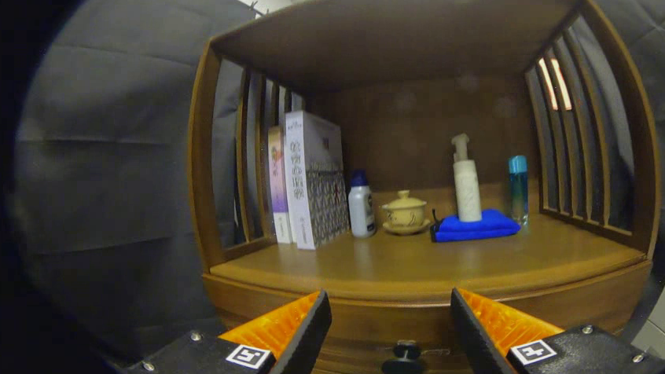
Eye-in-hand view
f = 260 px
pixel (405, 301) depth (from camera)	205 mm.
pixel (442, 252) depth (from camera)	308 mm.
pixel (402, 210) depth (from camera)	415 mm.
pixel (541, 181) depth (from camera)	403 mm.
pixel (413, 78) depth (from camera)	500 mm.
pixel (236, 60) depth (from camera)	375 mm.
